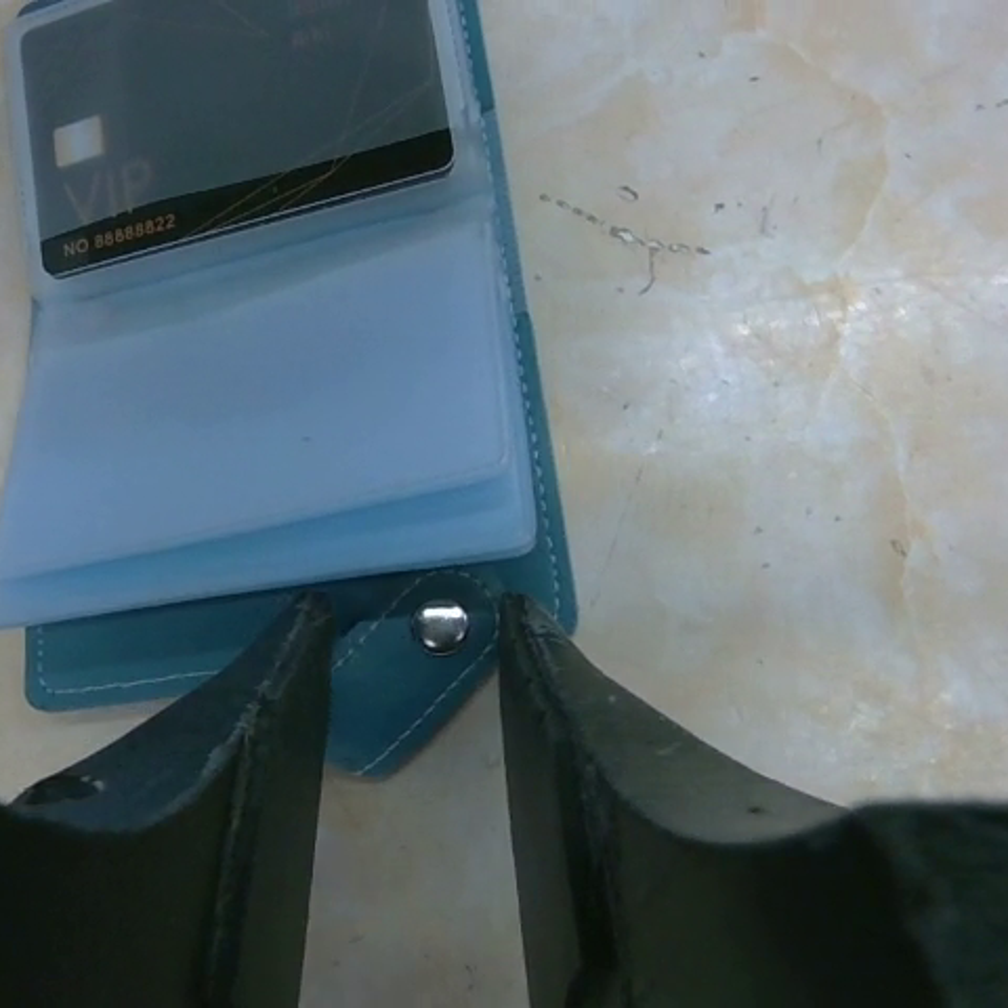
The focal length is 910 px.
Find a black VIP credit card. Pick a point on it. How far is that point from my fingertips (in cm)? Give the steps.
Where the fingertips would meet: at (413, 622), depth ≈ 14.9 cm
Black VIP credit card: at (229, 114), depth ≈ 16.6 cm
Ahead = object depth − fingertip depth = 16.6 − 14.9 = 1.7 cm
Right of the fingertips ≈ -3.4 cm
Down from the fingertips ≈ -9.1 cm
Straight-line distance = √(ahead² + right² + down²) = √(1.7² + (-3.4)² + (-9.1)²) = 9.9 cm
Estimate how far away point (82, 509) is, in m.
0.157
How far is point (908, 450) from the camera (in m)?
0.144
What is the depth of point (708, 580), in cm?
14.9
